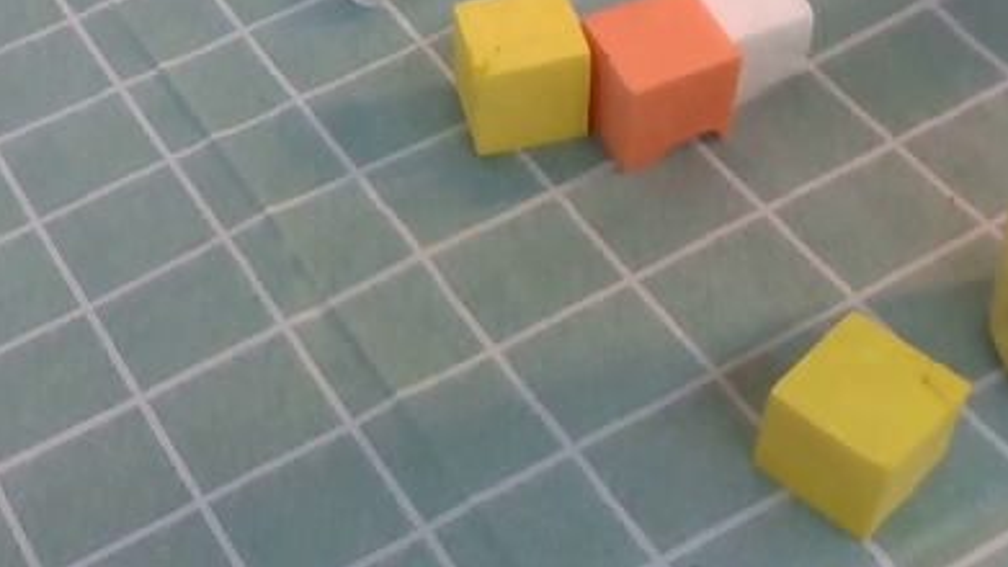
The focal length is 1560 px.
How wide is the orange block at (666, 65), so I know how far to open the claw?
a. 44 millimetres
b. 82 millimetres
a. 44 millimetres

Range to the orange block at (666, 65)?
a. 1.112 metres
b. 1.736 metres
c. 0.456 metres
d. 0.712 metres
c. 0.456 metres

